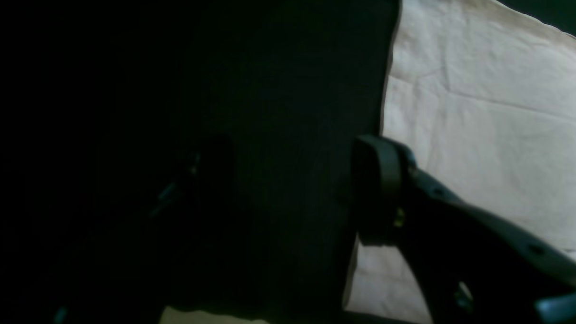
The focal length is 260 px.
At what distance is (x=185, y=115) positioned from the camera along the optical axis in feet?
0.781

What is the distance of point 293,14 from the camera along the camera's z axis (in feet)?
0.841

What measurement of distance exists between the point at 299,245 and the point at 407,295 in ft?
0.358

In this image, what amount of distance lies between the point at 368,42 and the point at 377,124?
85mm

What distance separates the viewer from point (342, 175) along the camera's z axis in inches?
9.36

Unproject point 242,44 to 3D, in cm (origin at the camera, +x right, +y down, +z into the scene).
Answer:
(-4.3, -11.2, 24.9)

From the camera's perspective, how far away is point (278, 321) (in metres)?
0.219

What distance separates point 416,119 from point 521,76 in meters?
0.129

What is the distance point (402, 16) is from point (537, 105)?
0.555ft

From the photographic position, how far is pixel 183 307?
0.217 metres

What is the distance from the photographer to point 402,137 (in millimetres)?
245

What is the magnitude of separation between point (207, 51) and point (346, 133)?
0.152m

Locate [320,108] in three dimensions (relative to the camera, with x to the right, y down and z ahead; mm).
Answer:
(30, -51, 245)

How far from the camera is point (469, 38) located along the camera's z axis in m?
0.261

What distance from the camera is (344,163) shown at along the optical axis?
23.9 centimetres

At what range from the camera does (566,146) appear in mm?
252

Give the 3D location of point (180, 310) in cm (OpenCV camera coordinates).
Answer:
(-8.9, 12.4, 21.7)

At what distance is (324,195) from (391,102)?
0.112 m
